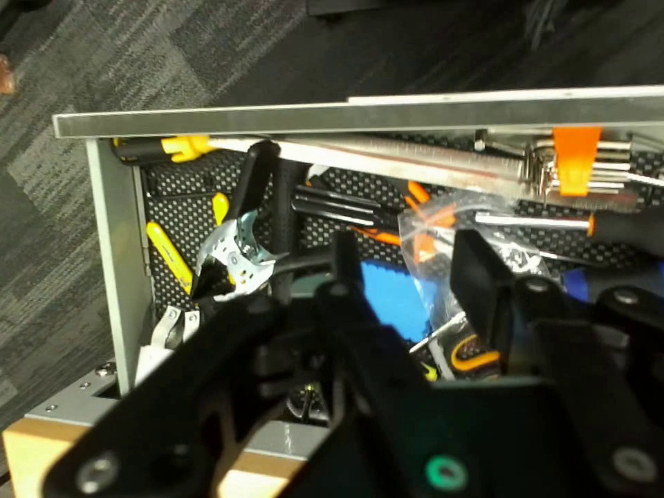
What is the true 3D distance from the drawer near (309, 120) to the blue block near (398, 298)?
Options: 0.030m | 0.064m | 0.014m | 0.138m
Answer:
0.138m
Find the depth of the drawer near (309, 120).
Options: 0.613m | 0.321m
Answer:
0.321m
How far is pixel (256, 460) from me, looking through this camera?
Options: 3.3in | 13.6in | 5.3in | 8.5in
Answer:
13.6in
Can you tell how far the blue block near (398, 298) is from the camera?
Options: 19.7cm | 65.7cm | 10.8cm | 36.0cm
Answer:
36.0cm
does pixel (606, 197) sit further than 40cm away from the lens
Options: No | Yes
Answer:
No
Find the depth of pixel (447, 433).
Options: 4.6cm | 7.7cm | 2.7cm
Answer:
7.7cm
